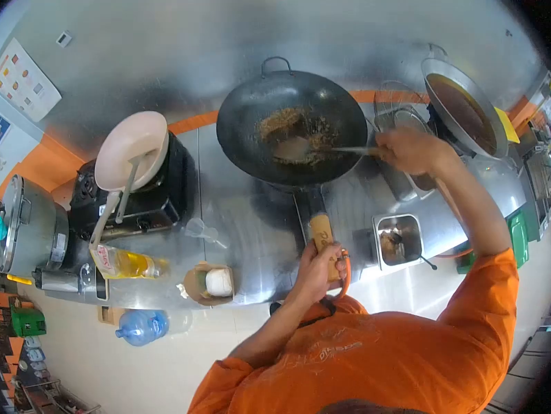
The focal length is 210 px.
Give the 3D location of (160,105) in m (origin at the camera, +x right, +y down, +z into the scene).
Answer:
(-0.487, -0.446, 0.737)

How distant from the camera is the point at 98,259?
40.1 centimetres

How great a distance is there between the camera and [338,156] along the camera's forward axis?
0.554 metres

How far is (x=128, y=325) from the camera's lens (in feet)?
3.284

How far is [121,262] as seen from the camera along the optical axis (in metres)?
0.483

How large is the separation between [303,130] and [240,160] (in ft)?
0.788

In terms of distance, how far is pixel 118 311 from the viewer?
110.3 cm

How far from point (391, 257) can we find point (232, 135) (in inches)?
23.77

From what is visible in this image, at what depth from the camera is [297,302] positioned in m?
0.321

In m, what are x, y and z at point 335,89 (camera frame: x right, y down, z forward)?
(0.186, -0.354, 0.550)

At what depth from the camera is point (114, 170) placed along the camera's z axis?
52.1cm

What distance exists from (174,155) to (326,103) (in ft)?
1.744

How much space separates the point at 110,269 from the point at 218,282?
12.53 inches

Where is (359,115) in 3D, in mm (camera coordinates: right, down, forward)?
(238, -252, 518)

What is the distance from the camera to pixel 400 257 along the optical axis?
23.47 inches

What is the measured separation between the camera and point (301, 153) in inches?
22.57
